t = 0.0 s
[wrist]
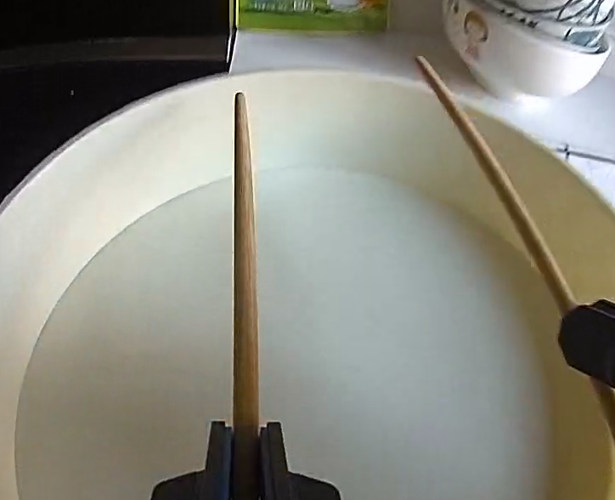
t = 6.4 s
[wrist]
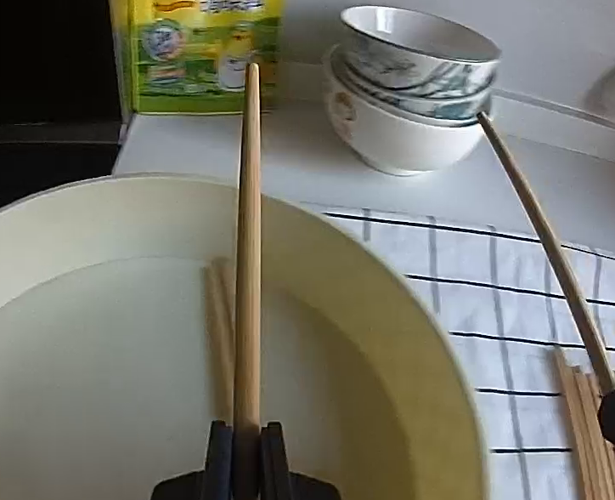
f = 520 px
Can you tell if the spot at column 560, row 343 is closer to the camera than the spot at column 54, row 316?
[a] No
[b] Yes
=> a
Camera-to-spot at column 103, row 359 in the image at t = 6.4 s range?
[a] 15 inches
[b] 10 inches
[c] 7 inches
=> b
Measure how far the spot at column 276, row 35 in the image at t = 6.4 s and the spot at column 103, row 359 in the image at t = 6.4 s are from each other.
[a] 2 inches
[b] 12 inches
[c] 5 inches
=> b
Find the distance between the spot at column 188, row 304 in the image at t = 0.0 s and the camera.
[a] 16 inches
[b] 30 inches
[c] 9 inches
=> c
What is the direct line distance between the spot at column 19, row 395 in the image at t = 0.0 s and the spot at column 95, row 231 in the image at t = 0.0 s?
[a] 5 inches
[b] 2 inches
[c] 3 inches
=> c
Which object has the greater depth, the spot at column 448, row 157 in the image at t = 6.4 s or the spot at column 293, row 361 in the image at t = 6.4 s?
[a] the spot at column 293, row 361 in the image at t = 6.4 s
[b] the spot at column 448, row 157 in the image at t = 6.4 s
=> b
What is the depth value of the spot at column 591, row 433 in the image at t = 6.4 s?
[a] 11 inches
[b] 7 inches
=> a
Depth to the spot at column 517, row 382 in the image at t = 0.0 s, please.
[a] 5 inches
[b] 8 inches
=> b
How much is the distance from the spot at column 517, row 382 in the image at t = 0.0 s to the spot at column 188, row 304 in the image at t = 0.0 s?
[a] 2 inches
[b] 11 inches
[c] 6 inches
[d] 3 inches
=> c
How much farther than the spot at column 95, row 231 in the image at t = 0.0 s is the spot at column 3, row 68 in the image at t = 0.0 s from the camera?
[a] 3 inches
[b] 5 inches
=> b
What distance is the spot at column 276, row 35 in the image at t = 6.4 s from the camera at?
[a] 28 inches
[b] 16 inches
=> b
